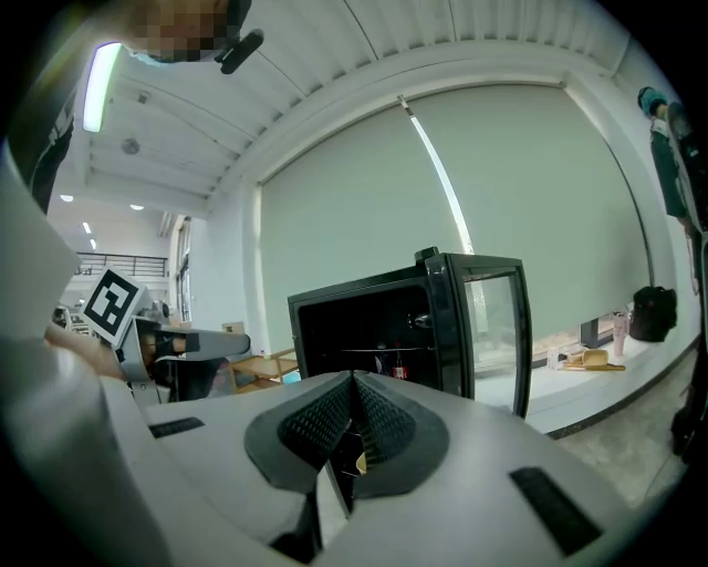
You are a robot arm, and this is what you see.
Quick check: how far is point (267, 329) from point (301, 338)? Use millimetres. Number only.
1343
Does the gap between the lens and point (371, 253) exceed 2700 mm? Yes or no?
no
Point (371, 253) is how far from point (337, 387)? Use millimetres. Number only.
1038
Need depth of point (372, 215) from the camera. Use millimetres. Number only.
1085
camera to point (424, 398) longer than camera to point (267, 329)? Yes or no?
no
